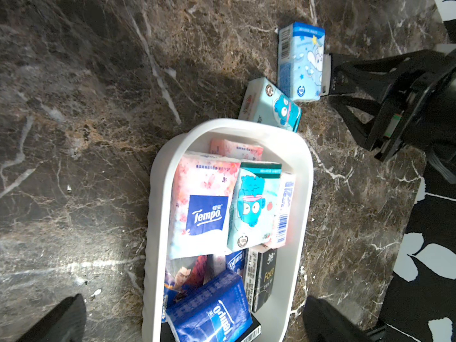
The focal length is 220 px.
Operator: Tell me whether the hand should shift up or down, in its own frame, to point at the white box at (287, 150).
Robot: up
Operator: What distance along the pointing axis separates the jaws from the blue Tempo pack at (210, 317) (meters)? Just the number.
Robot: 0.055
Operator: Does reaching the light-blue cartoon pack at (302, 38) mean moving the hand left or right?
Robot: right
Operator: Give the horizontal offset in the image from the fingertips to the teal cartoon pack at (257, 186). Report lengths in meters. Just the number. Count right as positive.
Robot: +0.049
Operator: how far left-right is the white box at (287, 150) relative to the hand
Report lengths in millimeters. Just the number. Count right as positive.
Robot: +87
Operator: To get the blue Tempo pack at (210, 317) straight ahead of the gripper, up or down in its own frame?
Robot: down
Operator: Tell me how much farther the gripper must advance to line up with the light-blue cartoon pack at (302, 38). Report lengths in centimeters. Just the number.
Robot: 20.9
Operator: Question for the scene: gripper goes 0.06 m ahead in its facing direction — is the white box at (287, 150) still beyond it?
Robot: yep
